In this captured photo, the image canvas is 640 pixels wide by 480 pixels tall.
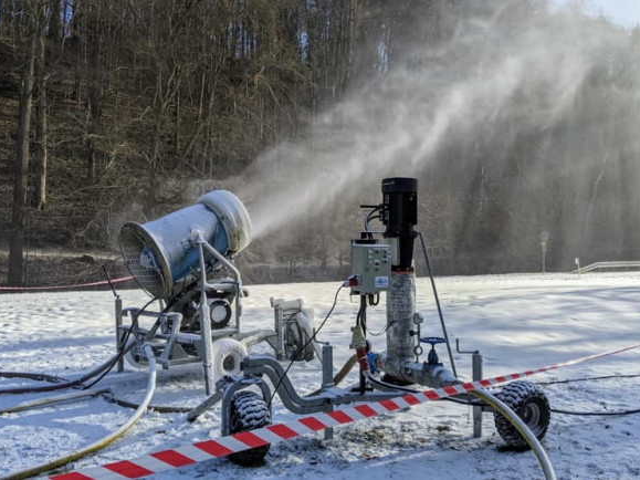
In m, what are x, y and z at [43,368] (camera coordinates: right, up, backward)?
(-3.16, -1.48, -6.95)

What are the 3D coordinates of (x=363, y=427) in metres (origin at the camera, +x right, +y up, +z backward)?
(0.34, -1.47, -4.60)

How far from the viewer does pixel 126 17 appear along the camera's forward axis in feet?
78.2

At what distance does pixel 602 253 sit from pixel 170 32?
27.2 metres

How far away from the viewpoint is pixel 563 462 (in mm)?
3821

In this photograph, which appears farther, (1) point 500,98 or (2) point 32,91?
(1) point 500,98

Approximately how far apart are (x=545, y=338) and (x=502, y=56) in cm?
2975

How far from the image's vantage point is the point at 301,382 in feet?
20.2

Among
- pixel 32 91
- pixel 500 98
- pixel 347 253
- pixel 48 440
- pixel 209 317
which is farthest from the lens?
pixel 500 98

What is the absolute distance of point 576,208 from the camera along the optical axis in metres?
38.2

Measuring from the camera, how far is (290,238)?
83.9 feet

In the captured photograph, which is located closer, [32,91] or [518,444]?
[518,444]

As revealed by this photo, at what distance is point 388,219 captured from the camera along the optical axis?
461 centimetres

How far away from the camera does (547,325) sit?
366 inches

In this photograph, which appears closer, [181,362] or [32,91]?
[181,362]

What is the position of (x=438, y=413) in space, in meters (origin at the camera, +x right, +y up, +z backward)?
(1.02, -1.48, -4.98)

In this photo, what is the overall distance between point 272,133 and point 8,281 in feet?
44.7

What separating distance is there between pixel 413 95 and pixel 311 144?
7.47 meters

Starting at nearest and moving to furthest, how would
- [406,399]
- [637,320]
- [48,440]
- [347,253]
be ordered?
[406,399] → [48,440] → [637,320] → [347,253]

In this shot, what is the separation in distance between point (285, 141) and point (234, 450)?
2524cm

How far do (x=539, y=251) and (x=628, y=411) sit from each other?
2984cm

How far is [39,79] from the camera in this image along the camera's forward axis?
19.7 m

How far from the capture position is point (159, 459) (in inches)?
112
